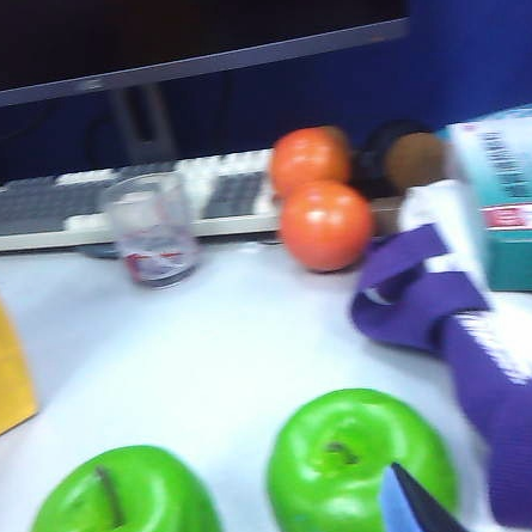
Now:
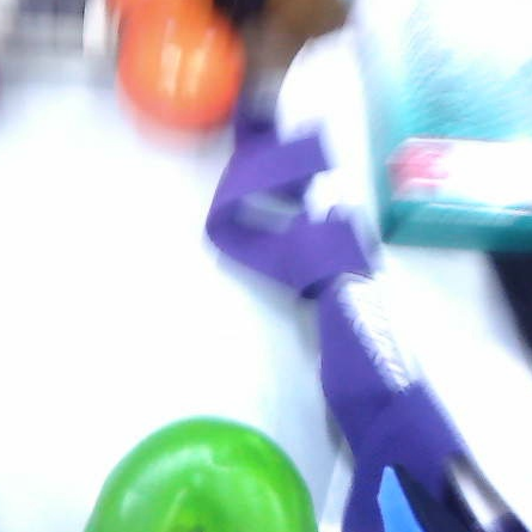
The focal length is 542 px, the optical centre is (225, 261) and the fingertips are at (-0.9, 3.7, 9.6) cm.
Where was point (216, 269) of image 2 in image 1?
[362, 351]
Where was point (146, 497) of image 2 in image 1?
[304, 435]
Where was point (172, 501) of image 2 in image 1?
[325, 434]
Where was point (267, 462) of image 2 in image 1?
[400, 405]
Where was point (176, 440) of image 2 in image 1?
[326, 399]
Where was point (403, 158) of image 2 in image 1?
[493, 216]
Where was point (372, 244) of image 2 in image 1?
[483, 289]
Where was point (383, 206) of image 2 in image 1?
[487, 259]
